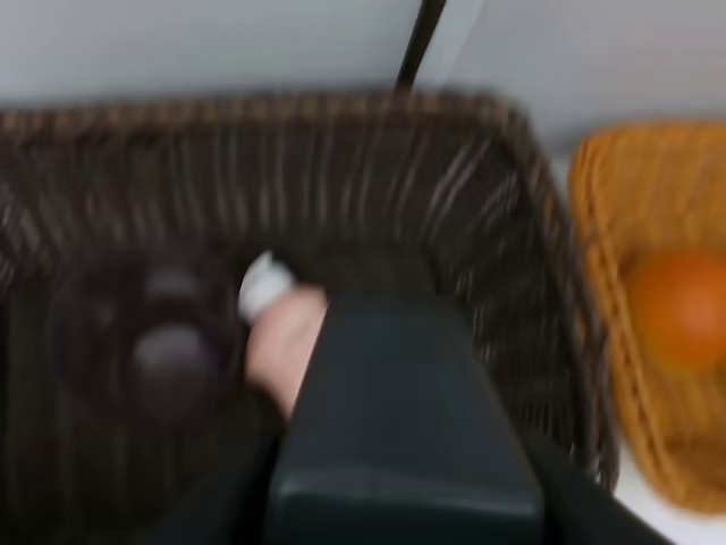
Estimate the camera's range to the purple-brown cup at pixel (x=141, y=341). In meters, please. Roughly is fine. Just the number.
0.35
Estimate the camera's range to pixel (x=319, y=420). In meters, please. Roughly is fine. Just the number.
0.10
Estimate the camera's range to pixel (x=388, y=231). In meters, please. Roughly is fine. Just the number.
0.40
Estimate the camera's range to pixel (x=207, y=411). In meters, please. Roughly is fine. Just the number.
0.34
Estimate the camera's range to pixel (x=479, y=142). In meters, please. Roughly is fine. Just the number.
0.37
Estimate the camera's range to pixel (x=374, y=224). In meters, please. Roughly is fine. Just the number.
0.40
